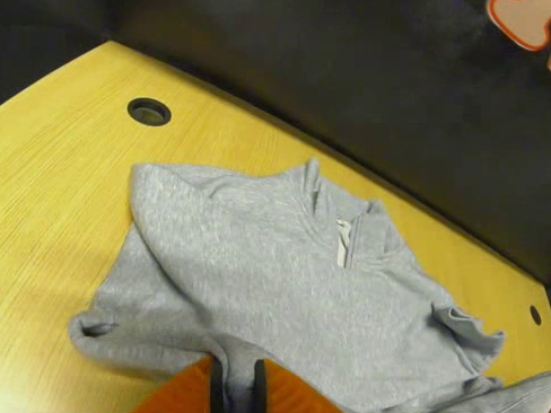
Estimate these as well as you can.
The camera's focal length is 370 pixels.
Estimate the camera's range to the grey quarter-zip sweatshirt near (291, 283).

The camera is 314 mm from the grey quarter-zip sweatshirt near (291, 283).

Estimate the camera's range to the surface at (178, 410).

The camera is 93 mm from the surface at (178, 410).

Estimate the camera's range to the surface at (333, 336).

The camera is 298 mm from the surface at (333, 336).

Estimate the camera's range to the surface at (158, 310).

The camera is 239 mm from the surface at (158, 310).

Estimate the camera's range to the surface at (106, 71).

The camera is 414 mm from the surface at (106, 71).

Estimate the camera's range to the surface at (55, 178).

The camera is 279 mm from the surface at (55, 178).

